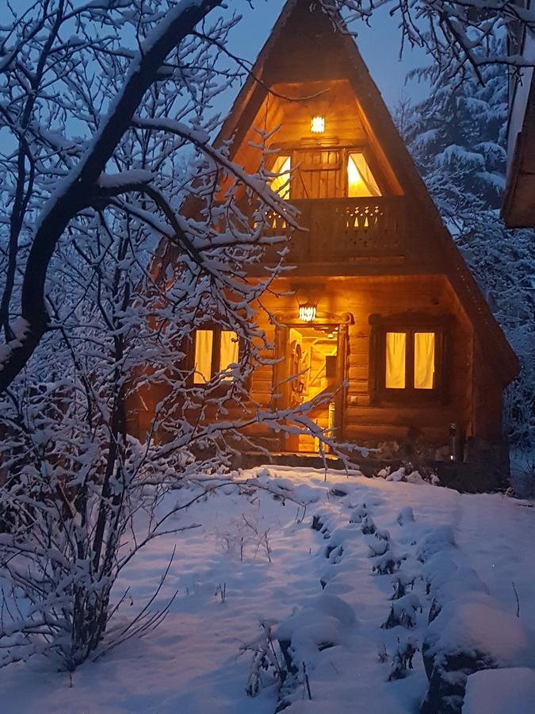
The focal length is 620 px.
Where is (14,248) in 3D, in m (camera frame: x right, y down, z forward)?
(-1.46, -0.62, 3.58)

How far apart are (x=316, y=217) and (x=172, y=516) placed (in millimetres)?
6071

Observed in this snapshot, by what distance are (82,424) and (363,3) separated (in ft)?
11.8

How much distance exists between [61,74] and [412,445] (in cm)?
882

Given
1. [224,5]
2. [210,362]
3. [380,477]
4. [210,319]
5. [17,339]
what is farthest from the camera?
[210,362]

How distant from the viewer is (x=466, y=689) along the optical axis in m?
2.34

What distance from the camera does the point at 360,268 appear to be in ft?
36.5

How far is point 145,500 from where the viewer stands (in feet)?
16.1

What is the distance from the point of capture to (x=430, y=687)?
2.76m

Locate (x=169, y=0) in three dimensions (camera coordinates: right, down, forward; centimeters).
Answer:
(-73, -264, 461)

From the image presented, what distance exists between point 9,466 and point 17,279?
1802 millimetres

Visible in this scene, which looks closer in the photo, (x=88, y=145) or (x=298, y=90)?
(x=88, y=145)

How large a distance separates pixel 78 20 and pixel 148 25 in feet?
2.10

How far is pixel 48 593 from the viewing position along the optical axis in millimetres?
3986

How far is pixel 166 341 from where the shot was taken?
470cm

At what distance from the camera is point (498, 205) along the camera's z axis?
23.3m

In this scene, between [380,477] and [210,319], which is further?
[380,477]

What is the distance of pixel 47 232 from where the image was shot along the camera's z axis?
3.29m

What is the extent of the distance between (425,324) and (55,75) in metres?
8.38

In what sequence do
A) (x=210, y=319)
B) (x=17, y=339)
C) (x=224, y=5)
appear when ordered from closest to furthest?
(x=17, y=339) → (x=224, y=5) → (x=210, y=319)

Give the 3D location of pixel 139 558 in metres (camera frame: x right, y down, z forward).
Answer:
(-1.39, 2.19, 6.77)

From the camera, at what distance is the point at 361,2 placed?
4281 millimetres

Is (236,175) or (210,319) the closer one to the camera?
(236,175)
